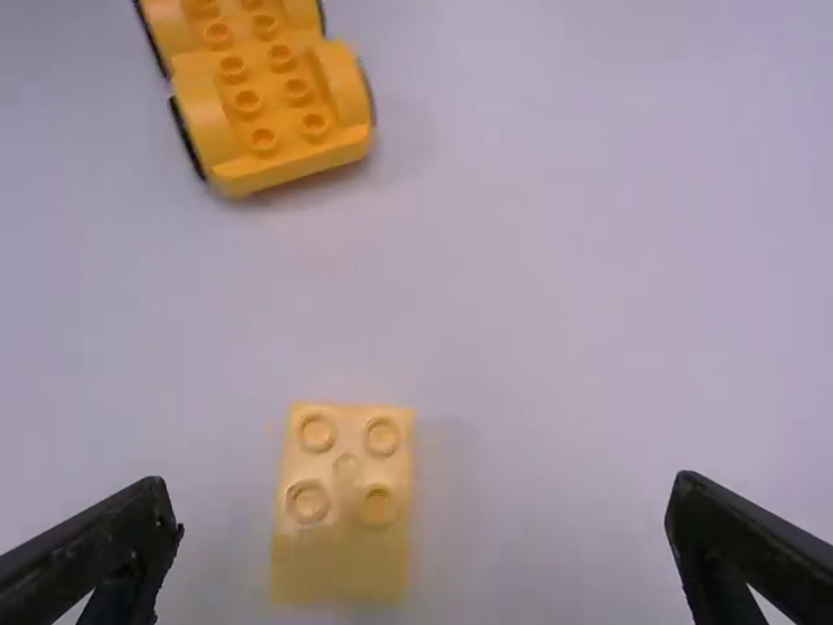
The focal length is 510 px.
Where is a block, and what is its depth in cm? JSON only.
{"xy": [342, 500], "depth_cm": 11.7}
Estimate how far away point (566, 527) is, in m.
0.14
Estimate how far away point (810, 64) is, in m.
0.23
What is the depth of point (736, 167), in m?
0.20
